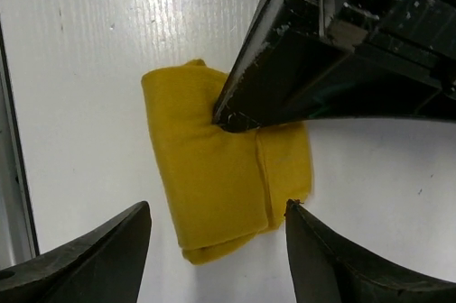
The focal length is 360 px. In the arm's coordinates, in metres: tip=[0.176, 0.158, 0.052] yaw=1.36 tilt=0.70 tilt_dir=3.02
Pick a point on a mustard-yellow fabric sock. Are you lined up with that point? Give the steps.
Mustard-yellow fabric sock: pixel (230, 182)
Where the gripper would land if it went straight down: (219, 202)
Gap right in the image ≈ 0.004 m
Gap up in the image ≈ 0.008 m
Image right, in the arm's axes = (cos(yaw), sin(yaw)) = (cos(1.36), sin(1.36)) = (0.209, 0.978)
Image up, in the arm's axes = (-sin(yaw), cos(yaw)) = (-0.978, 0.209)
Move = gap right · image right + gap up · image up = 0.004 · (0.209, 0.978) + 0.008 · (-0.978, 0.209) = (-0.007, 0.006) m
Goal = tip + move = (0.176, 0.158) + (-0.007, 0.006) = (0.169, 0.164) m
Distance to move = √((-0.007)² + 0.006²) = 0.009 m
Lined up (within 0.02 m)? 0.009 < 0.02, so yes
